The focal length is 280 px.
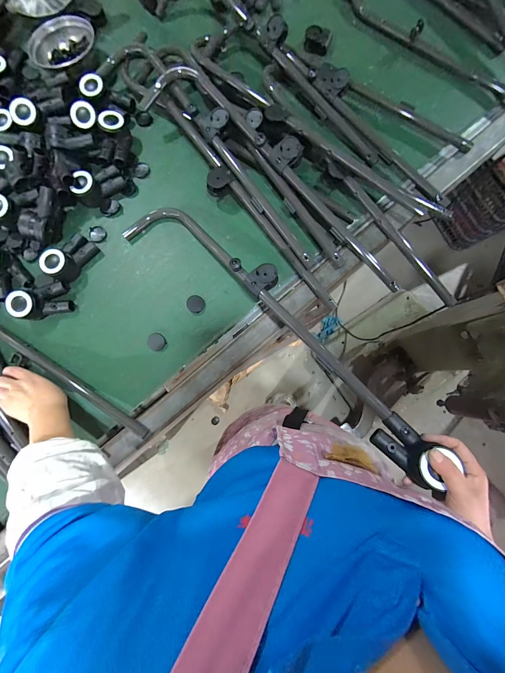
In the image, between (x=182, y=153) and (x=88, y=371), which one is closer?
(x=88, y=371)

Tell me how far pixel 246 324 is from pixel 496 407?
439 millimetres

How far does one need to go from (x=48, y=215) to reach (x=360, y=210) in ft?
2.064

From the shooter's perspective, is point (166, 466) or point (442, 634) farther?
point (166, 466)

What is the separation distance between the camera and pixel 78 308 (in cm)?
57.7

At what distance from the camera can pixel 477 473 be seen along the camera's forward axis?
0.347 metres

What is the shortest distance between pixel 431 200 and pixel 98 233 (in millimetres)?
696

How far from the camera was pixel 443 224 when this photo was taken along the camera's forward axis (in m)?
1.446

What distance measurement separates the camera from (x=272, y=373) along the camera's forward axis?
4.482 feet

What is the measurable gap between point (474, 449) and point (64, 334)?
1741 mm

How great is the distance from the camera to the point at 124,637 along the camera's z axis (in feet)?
0.530

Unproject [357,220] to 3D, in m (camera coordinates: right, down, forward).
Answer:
(0.222, -0.245, 0.597)

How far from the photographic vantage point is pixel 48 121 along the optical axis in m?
0.593

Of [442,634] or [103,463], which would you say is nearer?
[442,634]

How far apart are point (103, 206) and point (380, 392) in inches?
49.78

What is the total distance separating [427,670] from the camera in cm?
15.6

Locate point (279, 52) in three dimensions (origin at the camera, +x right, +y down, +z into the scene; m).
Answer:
(0.057, -0.608, 0.605)

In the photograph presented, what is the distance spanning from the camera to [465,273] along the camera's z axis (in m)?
1.443

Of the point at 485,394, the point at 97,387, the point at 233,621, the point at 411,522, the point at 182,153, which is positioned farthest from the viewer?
the point at 182,153

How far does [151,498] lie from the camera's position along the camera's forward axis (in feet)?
4.075

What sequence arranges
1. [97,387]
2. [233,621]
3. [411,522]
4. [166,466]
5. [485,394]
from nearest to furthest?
[233,621], [411,522], [485,394], [97,387], [166,466]

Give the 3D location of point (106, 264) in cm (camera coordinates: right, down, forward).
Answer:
(-30.5, -15.1, 59.3)

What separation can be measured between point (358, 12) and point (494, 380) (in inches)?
35.12
